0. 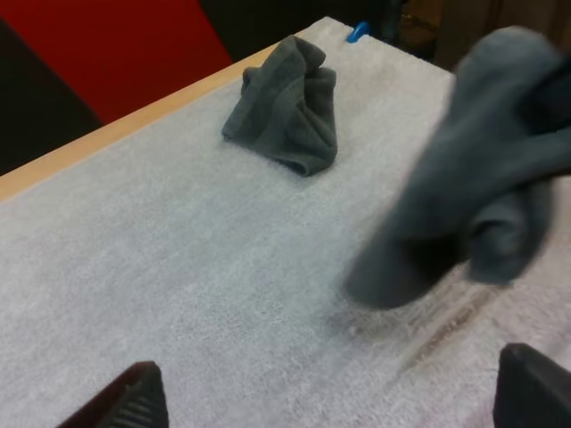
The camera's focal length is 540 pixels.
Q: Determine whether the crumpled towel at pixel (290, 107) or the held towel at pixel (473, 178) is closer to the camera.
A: the held towel
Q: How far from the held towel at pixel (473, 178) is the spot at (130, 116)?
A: About 0.47 m apart.
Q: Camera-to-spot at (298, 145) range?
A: The camera is 0.55 m from the spot at (298, 145).
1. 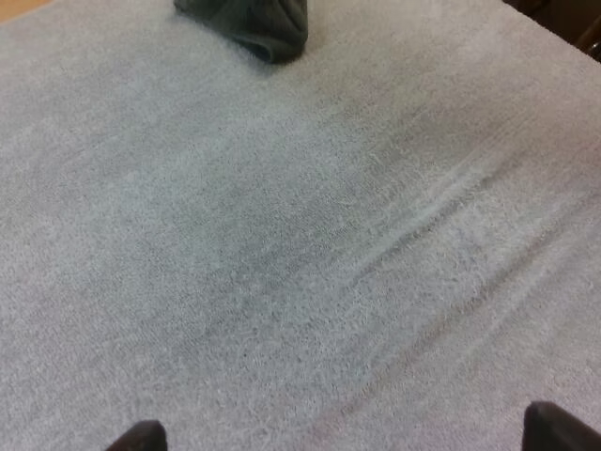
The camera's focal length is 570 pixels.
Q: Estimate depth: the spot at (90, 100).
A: Somewhere near 0.46 m.
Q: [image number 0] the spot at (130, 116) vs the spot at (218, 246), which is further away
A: The spot at (130, 116) is further.
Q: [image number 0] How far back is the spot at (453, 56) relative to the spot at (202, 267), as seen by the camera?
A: It's 0.76 m farther away.
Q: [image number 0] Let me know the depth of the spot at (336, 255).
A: The spot at (336, 255) sits about 0.47 m away.
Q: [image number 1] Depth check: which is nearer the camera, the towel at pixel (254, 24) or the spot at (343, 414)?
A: The spot at (343, 414), it seems.
